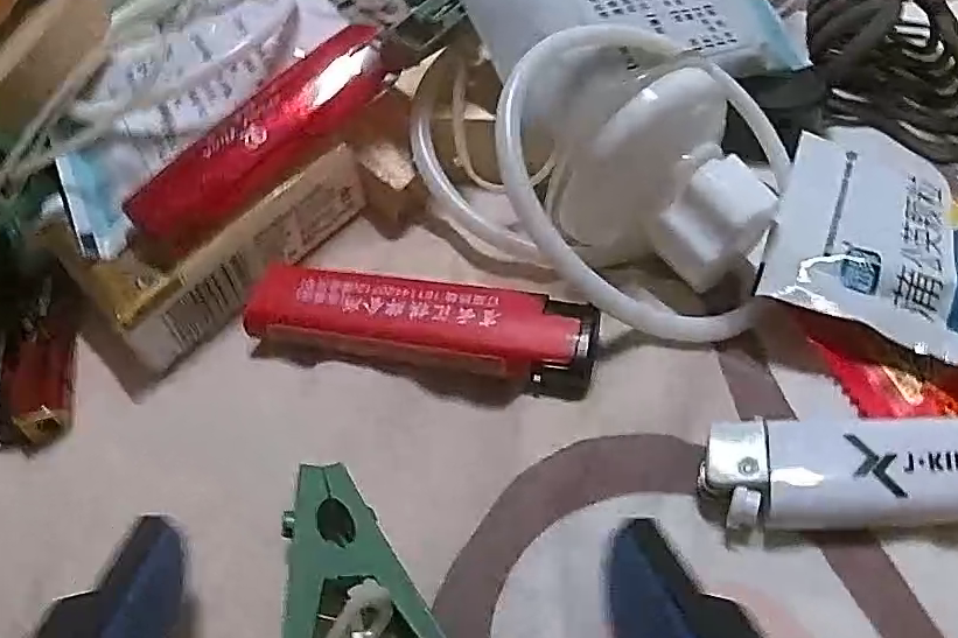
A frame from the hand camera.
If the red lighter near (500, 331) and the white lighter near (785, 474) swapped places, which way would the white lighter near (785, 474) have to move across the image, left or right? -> left
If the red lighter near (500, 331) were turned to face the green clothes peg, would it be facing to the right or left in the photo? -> left
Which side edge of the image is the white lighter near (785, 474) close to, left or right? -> right
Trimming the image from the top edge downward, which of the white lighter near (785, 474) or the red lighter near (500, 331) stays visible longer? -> the white lighter
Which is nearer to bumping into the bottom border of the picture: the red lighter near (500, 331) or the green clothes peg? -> the green clothes peg
